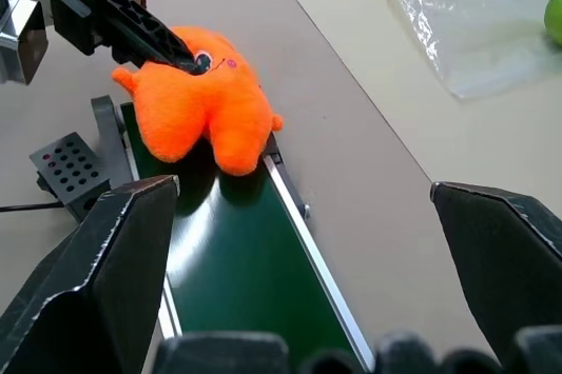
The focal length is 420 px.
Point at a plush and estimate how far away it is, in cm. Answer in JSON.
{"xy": [220, 105], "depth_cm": 25.2}
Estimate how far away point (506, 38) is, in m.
0.427
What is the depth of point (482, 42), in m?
0.423
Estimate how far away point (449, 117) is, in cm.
37.3
